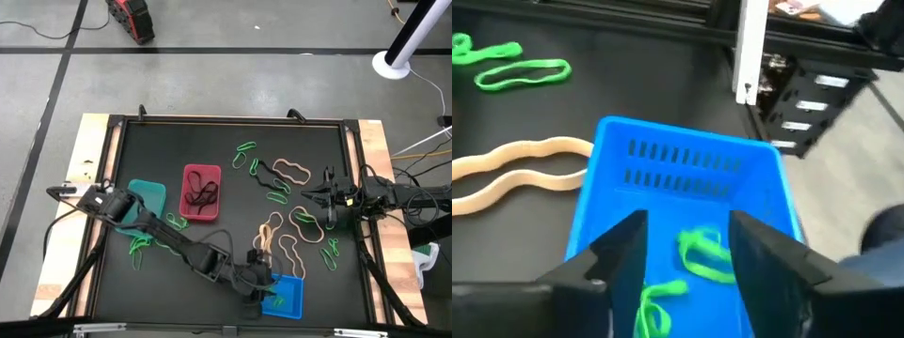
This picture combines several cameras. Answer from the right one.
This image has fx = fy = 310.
**I need the actual distance from the blue basket at [681, 178] to the spot at pixel [655, 48], not the on-screen one.**
Approximately 19.4 cm

**Looking at this photo, what's the depth of the blue basket at [681, 178]?**
Approximately 20.5 cm

**How distant is the spot at pixel [765, 301] from the spot at pixel [645, 125]?**
Approximately 12.3 cm

**Tell me if the spot at pixel [720, 255] is nearer to the camera than 9 cm. True or false?**
False

**Is distance camera to the spot at pixel [655, 48] smaller than 20 cm? True or false?**
False

**Along the camera's optical axis, how much farther is the spot at pixel [830, 145] than the spot at pixel [645, 125]?**
Approximately 139.9 cm

